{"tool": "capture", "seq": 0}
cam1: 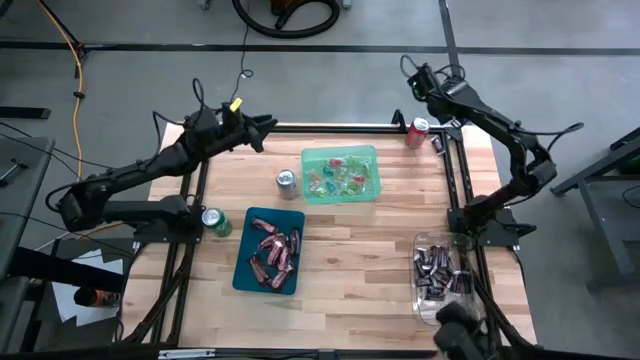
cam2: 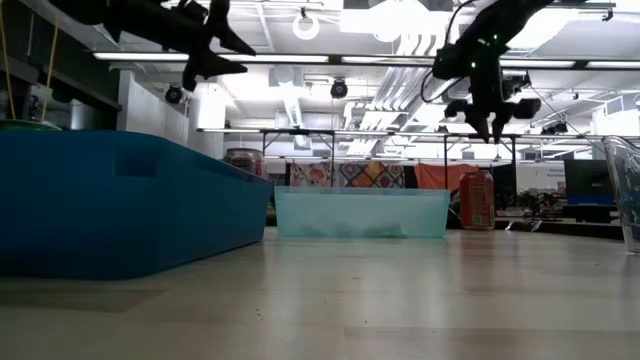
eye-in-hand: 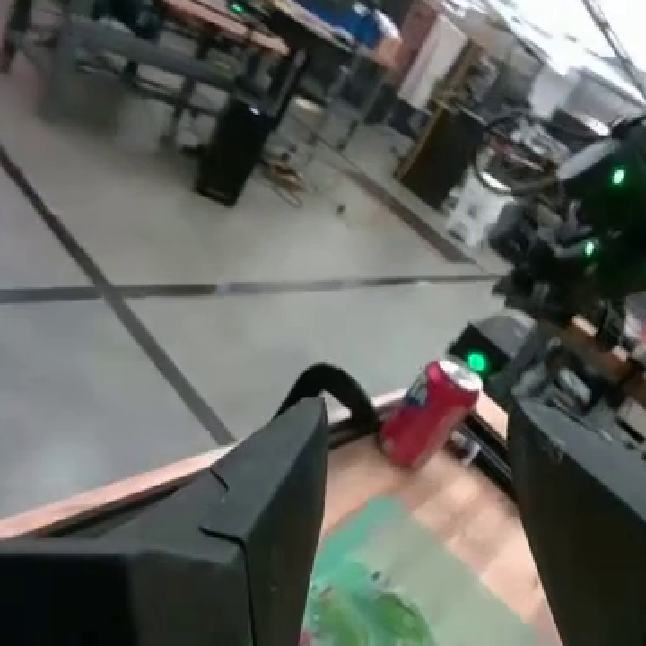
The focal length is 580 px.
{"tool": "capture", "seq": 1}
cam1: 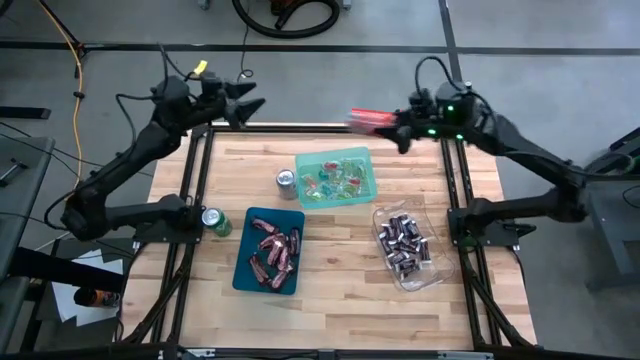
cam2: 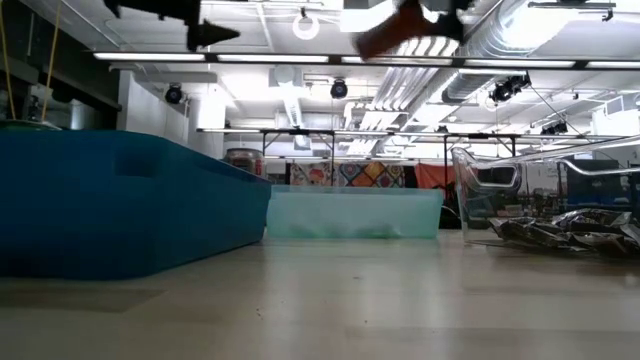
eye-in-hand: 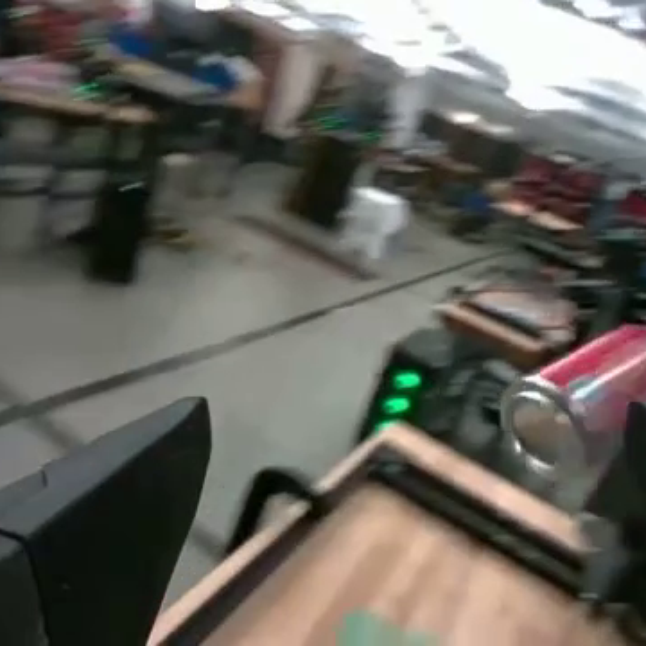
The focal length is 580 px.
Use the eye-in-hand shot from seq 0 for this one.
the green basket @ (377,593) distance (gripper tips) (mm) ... 405
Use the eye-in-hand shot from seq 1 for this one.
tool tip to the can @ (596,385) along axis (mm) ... 174
